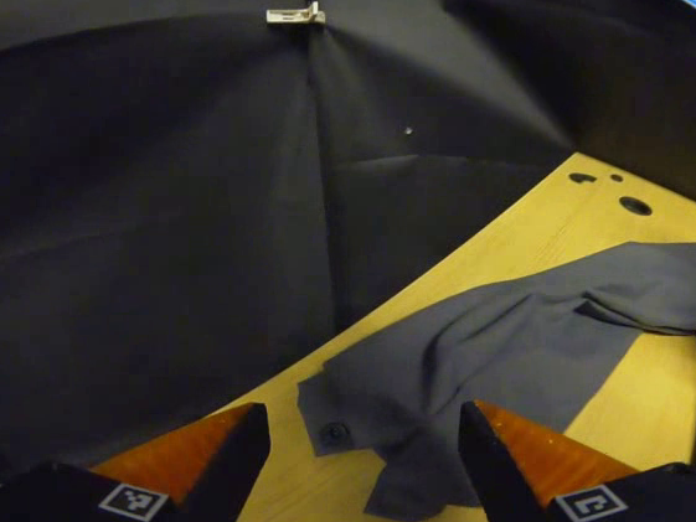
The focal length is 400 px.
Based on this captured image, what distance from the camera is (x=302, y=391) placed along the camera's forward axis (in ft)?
0.865

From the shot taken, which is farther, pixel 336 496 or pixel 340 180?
pixel 340 180

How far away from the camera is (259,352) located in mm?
741

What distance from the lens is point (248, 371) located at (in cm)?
74.3

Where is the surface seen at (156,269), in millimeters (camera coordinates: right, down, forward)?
(-288, 19, 551)

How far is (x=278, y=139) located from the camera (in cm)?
57.0

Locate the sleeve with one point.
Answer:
(442, 362)

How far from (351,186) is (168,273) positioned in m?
0.337

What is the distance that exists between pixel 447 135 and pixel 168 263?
50.6 centimetres

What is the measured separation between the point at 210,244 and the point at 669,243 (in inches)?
25.70

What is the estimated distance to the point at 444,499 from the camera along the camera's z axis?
0.643 ft

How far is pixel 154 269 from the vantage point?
1.799 feet

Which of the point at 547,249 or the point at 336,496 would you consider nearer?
the point at 336,496

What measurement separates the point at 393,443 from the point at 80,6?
1.950ft

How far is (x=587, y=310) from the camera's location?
31.0 centimetres

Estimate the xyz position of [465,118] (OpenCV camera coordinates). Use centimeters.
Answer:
(19.5, -26.8, 60.0)

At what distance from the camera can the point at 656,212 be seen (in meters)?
0.449

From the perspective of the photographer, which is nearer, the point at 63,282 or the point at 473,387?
the point at 473,387
